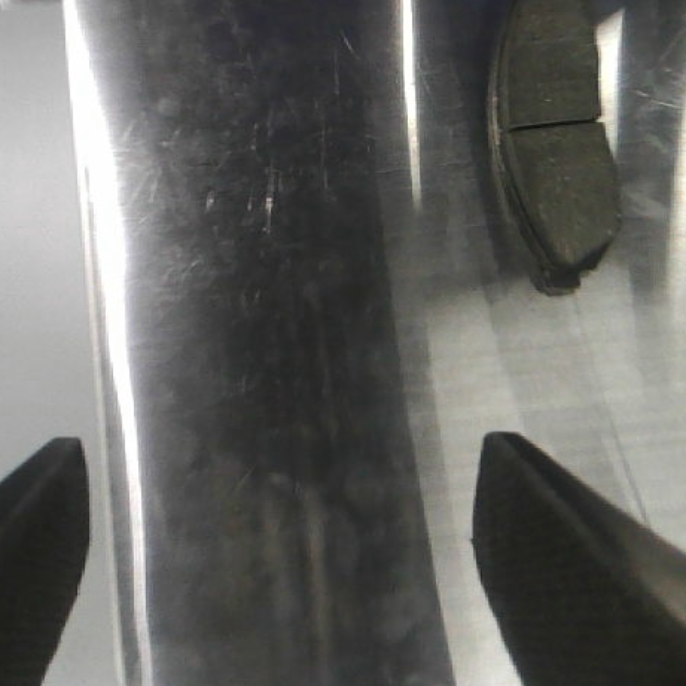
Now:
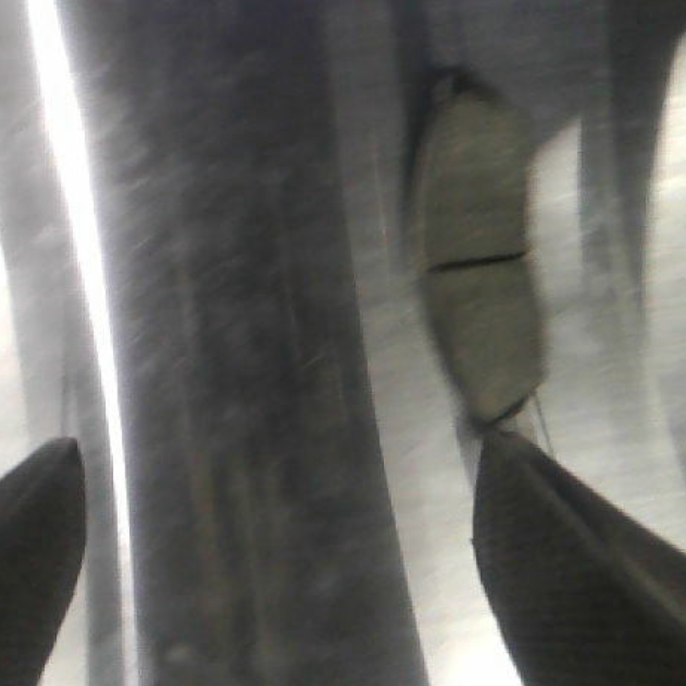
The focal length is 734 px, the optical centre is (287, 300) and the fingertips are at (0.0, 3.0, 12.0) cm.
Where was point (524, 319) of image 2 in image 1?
[600, 174]
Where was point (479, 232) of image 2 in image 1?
[553, 98]
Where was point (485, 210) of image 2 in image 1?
[558, 79]
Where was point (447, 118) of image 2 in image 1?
[520, 0]
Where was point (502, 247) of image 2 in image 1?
[574, 113]
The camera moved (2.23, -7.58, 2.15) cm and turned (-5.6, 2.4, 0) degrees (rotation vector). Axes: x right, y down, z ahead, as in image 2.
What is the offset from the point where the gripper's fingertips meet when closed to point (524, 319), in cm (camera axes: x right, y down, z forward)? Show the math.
In image 1: (600, 174)
Lens distortion: small
Without the rotation = (600, 174) rotated by (5.6, -2.4, 0) degrees = (571, 101)
Shift in y = 101 - 319 = -218 px
Pixels from centre = 101 - 300 = -199 px
Depth = (focal length * move down - pixels from centre * move ahead) / shift = (734 * (-7.58) - (-199) * 2.15) / (-218) = (-5563.72 - (-427.85)) / (-218) = -5135.87 / (-218) = 23.6 cm
Right of the camera = (x - centre x) * depth / focal length = (524 - 287) * 23.6 / 734 = 7.6 cm
Down from the camera = (y - centre y) * depth / focal length = (319 - 300) * 23.6 / 734 = 0.6 cm
Offset = (right, down, depth) - fingertips = (7.6, 0.6, 23.6) - (0.0, 3.0, 12.0) = (7.6, -2.4, 11.6) cm
Between the fingers? no
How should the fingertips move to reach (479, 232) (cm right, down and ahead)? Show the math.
In image 1: (553, 98)
Lens distortion: small
Without the rotation = (553, 98) rotated by (5.6, -2.4, 0) degrees = (527, 22)
Shift in y = 22 - 232 = -210 px
Pixels from centre = 22 - 300 = -278 px
Depth = (focal length * move down - pixels from centre * move ahead) / shift = (734 * (-7.58) - (-278) * 2.15) / (-210) = (-5563.72 - (-597.7)) / (-210) = -4966.02 / (-210) = 23.6 cm
Right of the camera = (x - centre x) * depth / focal length = (479 - 287) * 23.6 / 734 = 6.2 cm
Down from the camera = (y - centre y) * depth / focal length = (232 - 300) * 23.6 / 734 = -2.2 cm
Offset = (right, down, depth) - fingertips = (6.2, -2.2, 23.6) - (0.0, 3.0, 12.0) = (6.2, -5.2, 11.6) cm
Between the fingers? no
